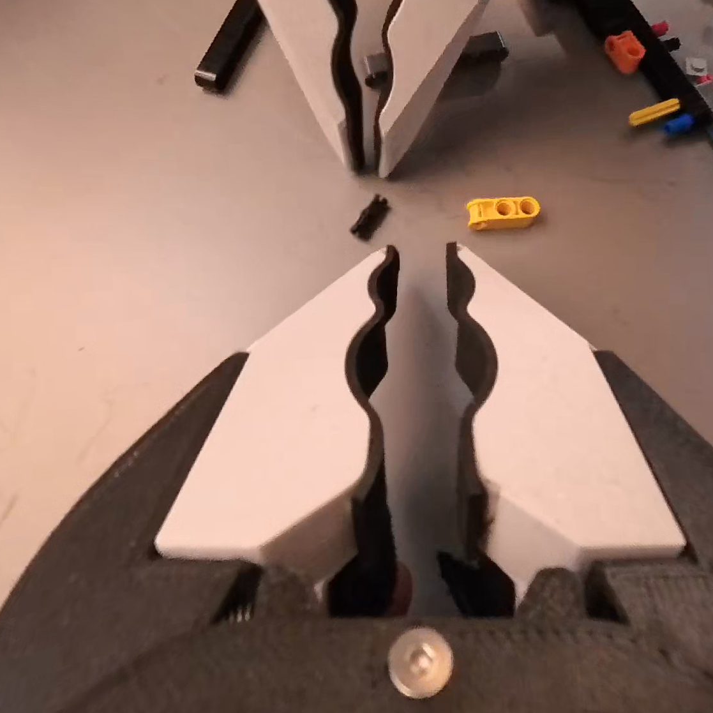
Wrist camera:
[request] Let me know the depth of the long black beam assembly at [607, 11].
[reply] About 17.0 cm
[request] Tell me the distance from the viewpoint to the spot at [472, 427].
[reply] About 7.9 cm
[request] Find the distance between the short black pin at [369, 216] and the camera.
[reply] About 16.5 cm
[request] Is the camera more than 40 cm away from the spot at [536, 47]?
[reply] No
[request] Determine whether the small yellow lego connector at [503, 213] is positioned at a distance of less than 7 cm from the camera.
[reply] No
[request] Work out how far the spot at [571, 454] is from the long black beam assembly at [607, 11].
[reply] About 18.6 cm
